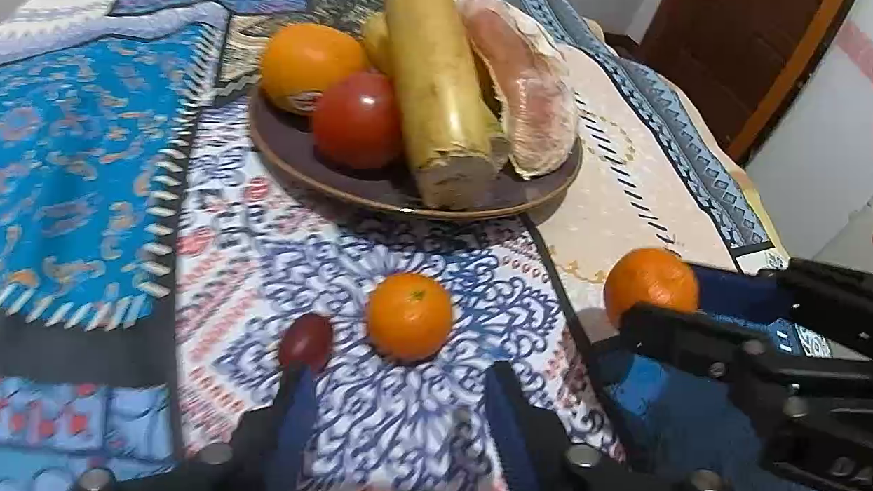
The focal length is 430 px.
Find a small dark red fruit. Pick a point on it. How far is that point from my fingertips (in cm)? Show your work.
Where the fingertips would meet: pixel (401, 374), depth: about 13.1 cm
Small dark red fruit: pixel (306, 340), depth: about 15.2 cm
Forward = object depth - fingertip depth = 15.2 - 13.1 = 2.1 cm
Right of the fingertips: about -3.5 cm
Down from the fingertips: about -0.6 cm
Total distance = sqrt(forward^2 + right^2 + down^2) = sqrt(2.1^2 + (-3.5)^2 + (-0.6)^2) = 4.1 cm
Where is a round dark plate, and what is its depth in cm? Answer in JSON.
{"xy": [330, 167], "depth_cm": 20.4}
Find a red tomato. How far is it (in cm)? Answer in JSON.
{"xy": [362, 130], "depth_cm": 18.6}
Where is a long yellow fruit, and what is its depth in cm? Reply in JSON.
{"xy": [437, 90], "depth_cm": 15.9}
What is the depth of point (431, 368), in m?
0.165
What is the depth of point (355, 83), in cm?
18.5
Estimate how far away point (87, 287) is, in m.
0.155
